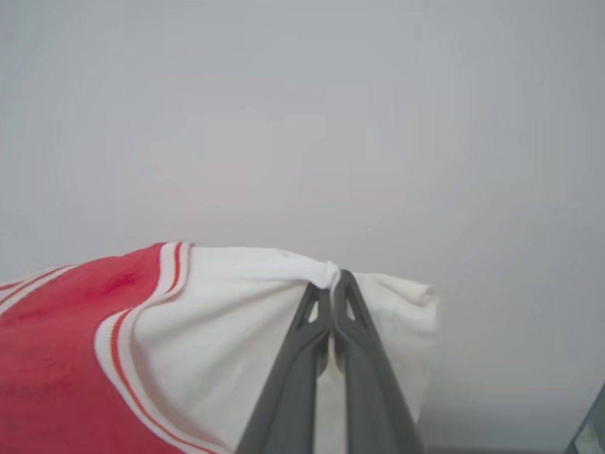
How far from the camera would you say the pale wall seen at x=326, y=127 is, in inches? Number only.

10.2

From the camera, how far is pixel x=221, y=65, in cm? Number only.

26.5

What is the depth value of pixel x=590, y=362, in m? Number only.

0.362

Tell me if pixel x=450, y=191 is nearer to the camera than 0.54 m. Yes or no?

yes

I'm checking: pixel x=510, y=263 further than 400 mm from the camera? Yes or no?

no

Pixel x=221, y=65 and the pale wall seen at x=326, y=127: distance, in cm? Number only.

10.3

